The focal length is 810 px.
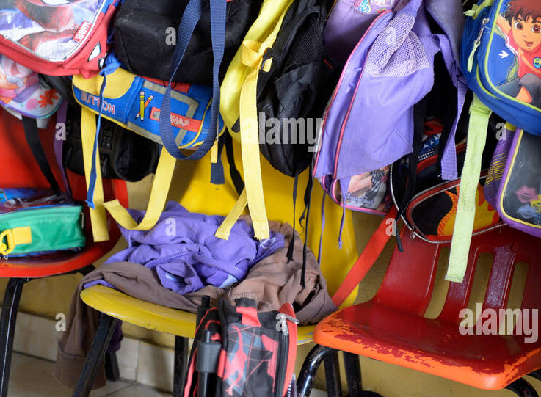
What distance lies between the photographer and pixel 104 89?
1764mm

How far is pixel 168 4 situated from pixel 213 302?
0.62 meters

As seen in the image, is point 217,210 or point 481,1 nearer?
point 481,1

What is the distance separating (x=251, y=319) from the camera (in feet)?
4.64

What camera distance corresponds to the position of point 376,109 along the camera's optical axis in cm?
140

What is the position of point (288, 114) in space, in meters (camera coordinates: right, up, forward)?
(0.03, 0.16, 1.50)

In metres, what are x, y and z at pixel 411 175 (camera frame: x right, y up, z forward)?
(0.27, 0.04, 1.52)

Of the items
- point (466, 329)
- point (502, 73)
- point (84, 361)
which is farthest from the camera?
point (84, 361)

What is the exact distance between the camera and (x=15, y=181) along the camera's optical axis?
7.24 ft

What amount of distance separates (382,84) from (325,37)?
197 millimetres

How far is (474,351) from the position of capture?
144cm

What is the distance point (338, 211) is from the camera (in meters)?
1.82

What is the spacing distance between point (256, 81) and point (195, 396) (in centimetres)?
58

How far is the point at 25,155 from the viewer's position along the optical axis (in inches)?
87.0

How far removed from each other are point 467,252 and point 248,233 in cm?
52

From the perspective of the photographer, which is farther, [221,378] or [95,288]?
[95,288]

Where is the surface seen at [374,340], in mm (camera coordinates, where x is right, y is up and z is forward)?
(182, -249, 1436)

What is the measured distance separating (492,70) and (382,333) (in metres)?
0.51

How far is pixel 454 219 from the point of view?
154 centimetres

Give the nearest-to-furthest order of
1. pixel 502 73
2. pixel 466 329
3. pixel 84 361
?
1. pixel 502 73
2. pixel 466 329
3. pixel 84 361

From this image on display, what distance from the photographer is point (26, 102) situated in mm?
1946

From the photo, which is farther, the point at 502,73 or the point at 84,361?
the point at 84,361

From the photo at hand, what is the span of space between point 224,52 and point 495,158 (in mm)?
552
